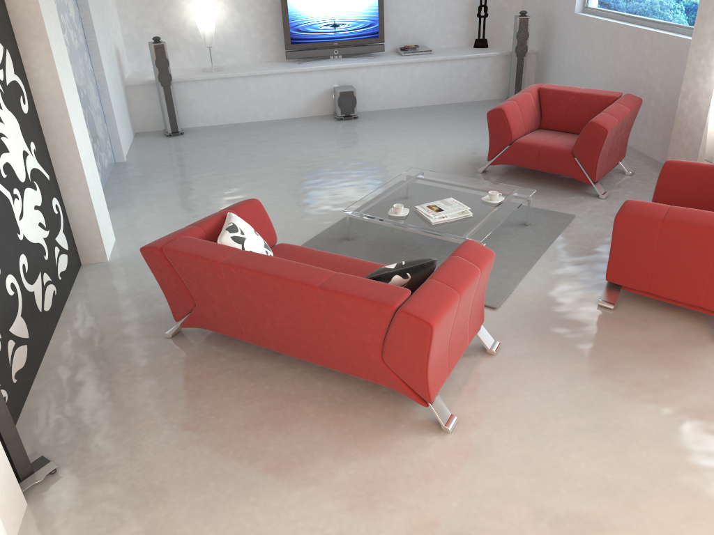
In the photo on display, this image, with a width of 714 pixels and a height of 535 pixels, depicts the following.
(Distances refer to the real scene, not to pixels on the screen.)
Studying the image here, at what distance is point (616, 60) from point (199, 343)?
5.58 metres

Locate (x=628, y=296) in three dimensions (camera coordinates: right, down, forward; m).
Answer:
(1.81, 0.19, 4.12)

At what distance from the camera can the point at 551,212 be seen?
5320 millimetres

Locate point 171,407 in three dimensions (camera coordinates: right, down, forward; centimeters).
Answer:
(-100, 75, 334)

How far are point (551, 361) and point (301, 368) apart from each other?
56.5 inches

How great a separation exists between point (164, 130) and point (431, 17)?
4000 mm

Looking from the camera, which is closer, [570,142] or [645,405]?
[645,405]

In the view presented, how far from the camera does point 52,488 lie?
9.42ft

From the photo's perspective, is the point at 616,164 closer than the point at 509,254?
No

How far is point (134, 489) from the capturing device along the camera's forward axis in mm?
2849

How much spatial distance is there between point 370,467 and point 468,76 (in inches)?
269

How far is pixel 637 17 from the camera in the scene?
6.54 meters

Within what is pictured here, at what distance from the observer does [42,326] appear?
3.84 m

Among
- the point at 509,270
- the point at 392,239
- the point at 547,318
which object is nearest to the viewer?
the point at 547,318

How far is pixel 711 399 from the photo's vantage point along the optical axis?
3.22 meters

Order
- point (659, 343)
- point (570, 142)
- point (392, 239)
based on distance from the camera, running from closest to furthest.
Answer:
point (659, 343)
point (392, 239)
point (570, 142)

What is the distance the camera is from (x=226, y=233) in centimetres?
356

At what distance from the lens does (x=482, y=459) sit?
2924 millimetres

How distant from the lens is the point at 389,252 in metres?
4.79

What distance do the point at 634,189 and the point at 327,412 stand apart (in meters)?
3.94

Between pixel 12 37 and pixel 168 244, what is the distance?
6.17 feet

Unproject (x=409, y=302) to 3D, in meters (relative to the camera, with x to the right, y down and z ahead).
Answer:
(0.24, 0.16, 2.80)
